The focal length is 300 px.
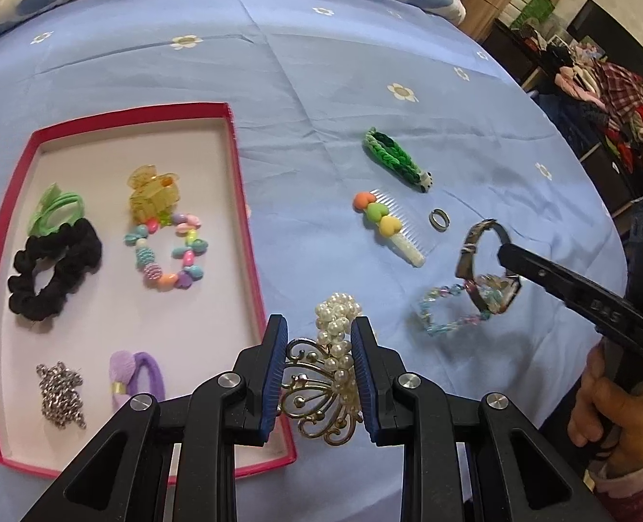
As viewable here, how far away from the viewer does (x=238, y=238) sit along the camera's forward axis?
20.7 cm

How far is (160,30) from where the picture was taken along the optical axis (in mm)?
301

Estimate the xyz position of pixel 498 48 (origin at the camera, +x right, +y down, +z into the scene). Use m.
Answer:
(1.228, -1.440, 1.367)

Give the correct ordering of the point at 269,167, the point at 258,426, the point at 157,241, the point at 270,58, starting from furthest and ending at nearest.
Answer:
the point at 270,58 > the point at 269,167 > the point at 157,241 > the point at 258,426

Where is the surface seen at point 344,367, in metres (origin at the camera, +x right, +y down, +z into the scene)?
(0.009, 0.044, 0.116)

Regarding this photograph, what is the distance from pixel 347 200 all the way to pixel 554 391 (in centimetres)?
31.3

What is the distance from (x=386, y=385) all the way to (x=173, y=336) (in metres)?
0.143

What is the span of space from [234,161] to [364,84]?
0.256 m

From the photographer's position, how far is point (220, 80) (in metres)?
0.281

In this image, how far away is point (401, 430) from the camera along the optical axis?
6.4 centimetres

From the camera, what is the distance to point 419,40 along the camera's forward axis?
55.1 centimetres

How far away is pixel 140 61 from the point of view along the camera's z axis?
263mm

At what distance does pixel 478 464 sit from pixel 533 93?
85.44 inches

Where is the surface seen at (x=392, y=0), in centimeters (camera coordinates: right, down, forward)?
(22.9, -81.9, 64.8)

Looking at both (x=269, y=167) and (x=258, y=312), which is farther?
(x=269, y=167)

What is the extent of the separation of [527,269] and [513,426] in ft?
0.549

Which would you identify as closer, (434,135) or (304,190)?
(304,190)

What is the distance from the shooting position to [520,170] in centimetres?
40.4

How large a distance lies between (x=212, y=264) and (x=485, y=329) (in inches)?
9.26

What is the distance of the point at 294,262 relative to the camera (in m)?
0.216

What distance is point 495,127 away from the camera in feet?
1.483

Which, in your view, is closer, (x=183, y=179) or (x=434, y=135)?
(x=183, y=179)

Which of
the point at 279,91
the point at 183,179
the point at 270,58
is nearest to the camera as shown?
the point at 183,179
